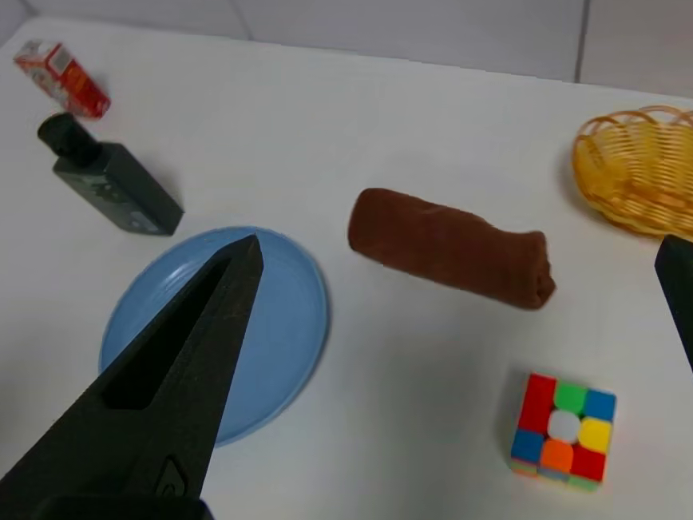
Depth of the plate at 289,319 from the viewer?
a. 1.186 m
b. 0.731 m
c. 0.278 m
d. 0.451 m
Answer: d
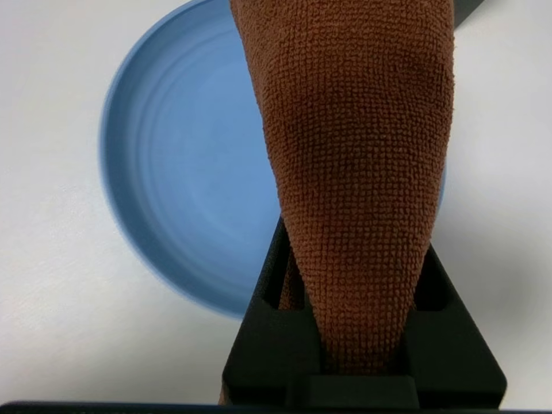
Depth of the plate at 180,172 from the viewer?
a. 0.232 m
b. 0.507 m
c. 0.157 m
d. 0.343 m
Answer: a
